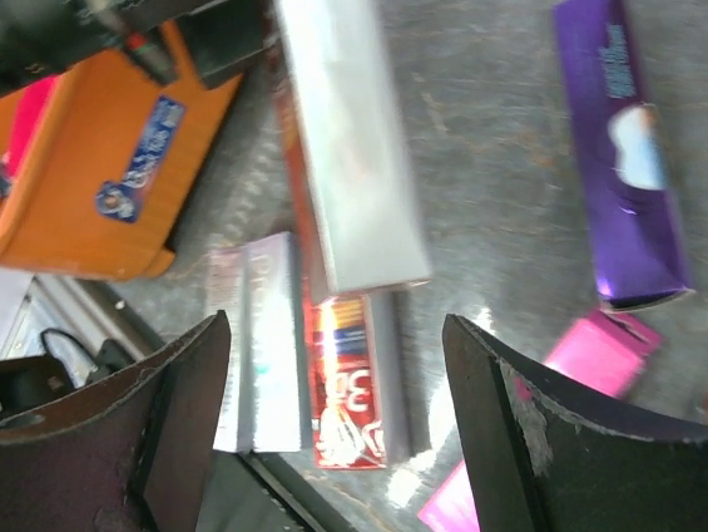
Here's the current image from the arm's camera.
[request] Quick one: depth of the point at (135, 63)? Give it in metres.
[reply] 0.217 m
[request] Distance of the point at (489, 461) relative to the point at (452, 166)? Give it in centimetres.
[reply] 29.1 cm
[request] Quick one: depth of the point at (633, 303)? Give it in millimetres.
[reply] 255 mm
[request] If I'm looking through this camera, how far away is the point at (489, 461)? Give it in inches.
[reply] 4.2 in
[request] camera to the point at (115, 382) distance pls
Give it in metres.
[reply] 0.093 m
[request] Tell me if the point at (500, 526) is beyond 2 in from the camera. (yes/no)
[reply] yes
